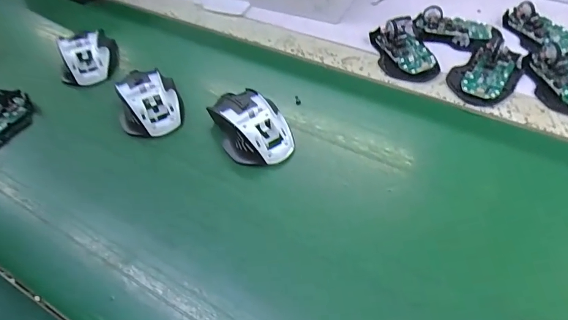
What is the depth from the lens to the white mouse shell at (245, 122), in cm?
43.5
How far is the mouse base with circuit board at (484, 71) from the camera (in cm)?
48.1
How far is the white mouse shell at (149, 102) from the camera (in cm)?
46.5
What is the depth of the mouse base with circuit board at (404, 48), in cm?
52.2
